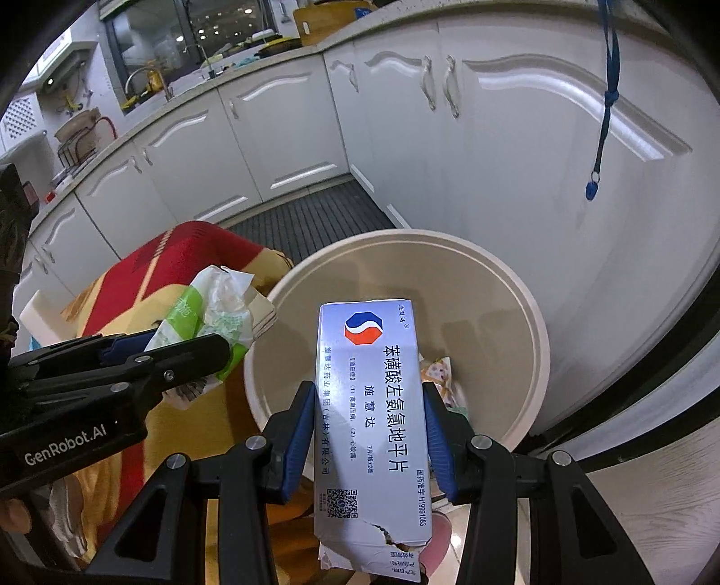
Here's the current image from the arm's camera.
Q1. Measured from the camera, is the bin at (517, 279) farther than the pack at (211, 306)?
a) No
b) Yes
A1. b) Yes

